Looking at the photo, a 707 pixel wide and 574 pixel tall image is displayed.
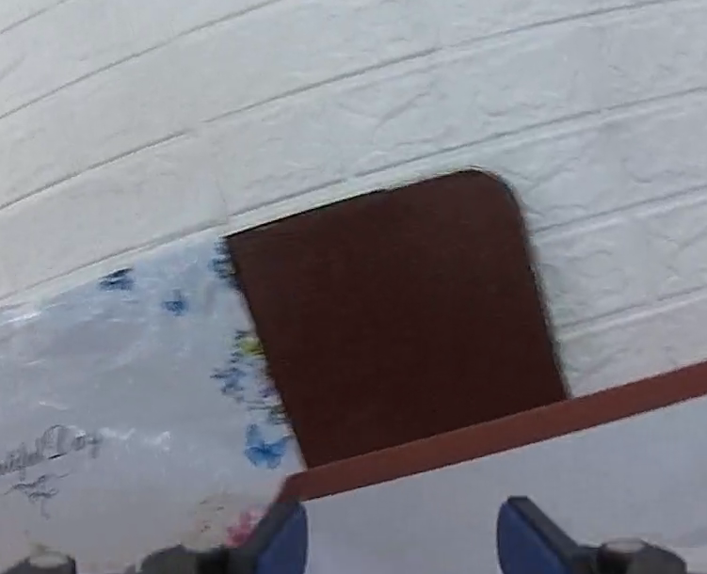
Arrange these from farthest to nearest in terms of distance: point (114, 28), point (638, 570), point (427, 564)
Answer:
point (114, 28) → point (427, 564) → point (638, 570)

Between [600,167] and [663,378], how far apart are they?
0.223 m

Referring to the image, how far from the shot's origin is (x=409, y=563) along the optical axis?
1.163 ft

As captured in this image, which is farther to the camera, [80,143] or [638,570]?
[80,143]

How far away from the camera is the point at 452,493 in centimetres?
34.3

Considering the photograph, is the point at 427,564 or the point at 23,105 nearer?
the point at 427,564

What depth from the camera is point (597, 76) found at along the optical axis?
19.09 inches

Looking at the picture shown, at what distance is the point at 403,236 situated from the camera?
494 mm

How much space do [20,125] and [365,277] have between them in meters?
0.323

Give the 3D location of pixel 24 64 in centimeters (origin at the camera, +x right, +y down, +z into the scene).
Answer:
(-28.1, -19.4, 53.2)

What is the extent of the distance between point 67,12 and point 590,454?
0.515 metres

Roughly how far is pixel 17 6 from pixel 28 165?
14.5cm

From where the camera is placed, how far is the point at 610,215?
497 millimetres

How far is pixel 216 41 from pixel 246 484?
34.1 centimetres

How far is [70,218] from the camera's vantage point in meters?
0.541

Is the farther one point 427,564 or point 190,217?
point 190,217

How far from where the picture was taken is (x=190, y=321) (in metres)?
0.516

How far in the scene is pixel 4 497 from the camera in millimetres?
549

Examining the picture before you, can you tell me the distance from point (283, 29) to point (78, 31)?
0.577 ft

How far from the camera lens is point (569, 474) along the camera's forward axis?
0.330 metres

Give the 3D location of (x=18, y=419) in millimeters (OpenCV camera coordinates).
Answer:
(-286, 105, 540)

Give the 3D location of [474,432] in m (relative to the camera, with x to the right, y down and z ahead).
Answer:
(0.060, 0.072, 0.338)

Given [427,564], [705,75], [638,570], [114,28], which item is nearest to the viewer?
[638,570]
